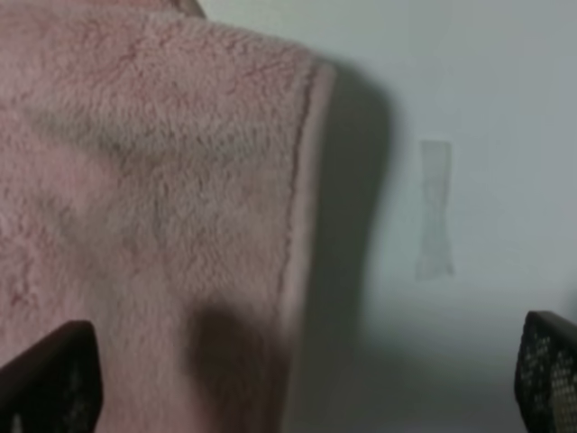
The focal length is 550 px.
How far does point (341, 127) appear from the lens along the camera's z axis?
0.165 m

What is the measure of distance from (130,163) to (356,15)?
0.077 metres

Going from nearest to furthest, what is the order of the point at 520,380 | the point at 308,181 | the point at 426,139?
the point at 520,380
the point at 308,181
the point at 426,139

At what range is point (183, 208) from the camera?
0.472ft

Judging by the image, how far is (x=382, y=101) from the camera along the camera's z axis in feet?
0.533

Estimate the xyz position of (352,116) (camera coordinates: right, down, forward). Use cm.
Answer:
(1.9, -3.0, 16.4)

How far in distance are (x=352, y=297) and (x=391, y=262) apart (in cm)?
1.7

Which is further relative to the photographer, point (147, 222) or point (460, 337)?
point (460, 337)

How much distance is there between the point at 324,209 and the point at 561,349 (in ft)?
0.279

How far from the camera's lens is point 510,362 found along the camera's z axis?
168 millimetres

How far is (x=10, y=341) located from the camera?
151 millimetres

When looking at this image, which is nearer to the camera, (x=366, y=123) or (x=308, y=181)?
(x=308, y=181)

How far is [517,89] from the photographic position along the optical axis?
15.8 centimetres

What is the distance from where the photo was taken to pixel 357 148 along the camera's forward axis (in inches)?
6.49

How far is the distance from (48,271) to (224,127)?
0.063m

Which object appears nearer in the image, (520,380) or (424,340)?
(520,380)

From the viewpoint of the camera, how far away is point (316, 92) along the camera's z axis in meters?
0.141

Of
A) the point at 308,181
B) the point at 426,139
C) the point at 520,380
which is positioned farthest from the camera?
the point at 426,139

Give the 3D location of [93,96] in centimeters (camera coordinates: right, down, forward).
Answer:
(-5.0, -3.1, 14.1)

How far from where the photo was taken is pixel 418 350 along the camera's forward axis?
0.561ft

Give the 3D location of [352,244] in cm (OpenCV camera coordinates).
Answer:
(1.9, 0.8, 16.9)

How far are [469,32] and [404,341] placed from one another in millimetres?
93

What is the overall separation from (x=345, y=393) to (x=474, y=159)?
8.3 cm
